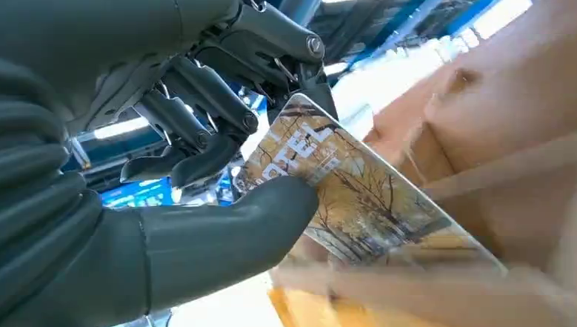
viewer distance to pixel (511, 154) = 13.2 centimeters.
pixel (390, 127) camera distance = 25.9 centimeters.
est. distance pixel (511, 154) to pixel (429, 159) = 3.9 centimeters.
